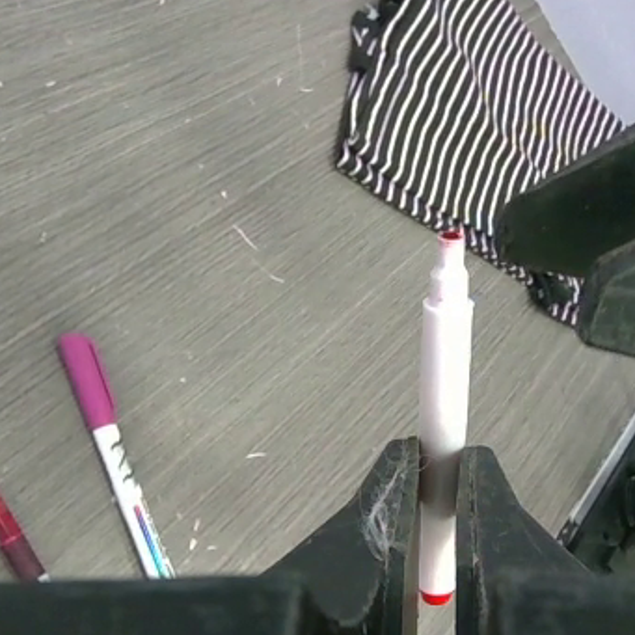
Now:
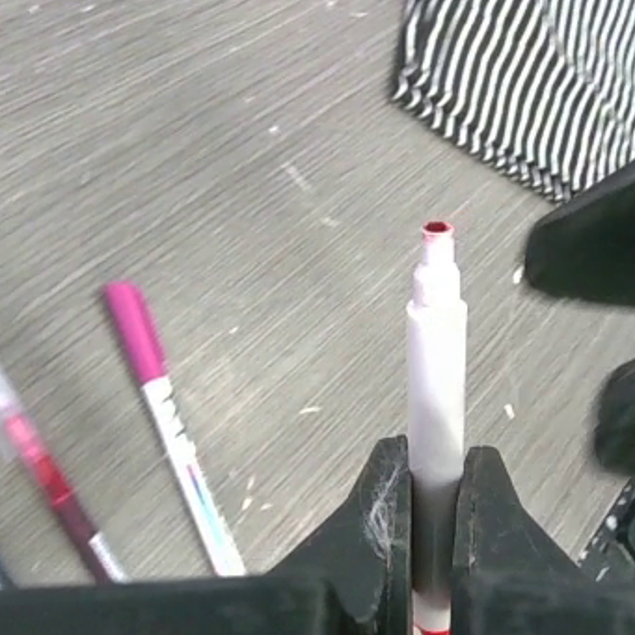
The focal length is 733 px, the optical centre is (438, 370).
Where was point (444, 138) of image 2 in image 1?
[385, 202]
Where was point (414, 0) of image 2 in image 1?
[357, 78]
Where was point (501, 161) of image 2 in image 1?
[440, 223]
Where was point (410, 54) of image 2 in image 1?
[353, 126]
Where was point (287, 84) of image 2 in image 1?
[237, 153]
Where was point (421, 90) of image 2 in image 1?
[363, 158]
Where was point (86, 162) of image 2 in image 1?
[44, 223]
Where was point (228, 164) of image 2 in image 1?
[179, 225]
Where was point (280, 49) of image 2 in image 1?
[230, 121]
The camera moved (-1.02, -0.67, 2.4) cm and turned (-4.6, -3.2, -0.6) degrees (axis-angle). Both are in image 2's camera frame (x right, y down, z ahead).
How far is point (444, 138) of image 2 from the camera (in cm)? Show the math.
Match in image 1: (385, 202)
Lens distortion: small
Corrected for the turn = (385, 202) rotated by (4.6, 3.2, 0.6) degrees = (427, 139)
Shift in x = 427 − 444 = -17 px
Pixels from centre = 427 − 438 = -11 px
Depth = (focal length × move right − pixels from centre × move ahead) ÷ shift = (733 × (-1.02) − (-11) × 2.4) ÷ (-17) = (-747.66 − (-26.4)) ÷ (-17) = -721.26 ÷ (-17) = 42.4 cm
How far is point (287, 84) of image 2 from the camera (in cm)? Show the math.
Match in image 1: (237, 153)
Lens distortion: small
Corrected for the turn = (237, 153) rotated by (4.6, 3.2, 0.6) degrees = (278, 89)
Shift in x = 278 − 287 = -9 px, too small to triangulate
Depth by eye ≈ 36.1 cm
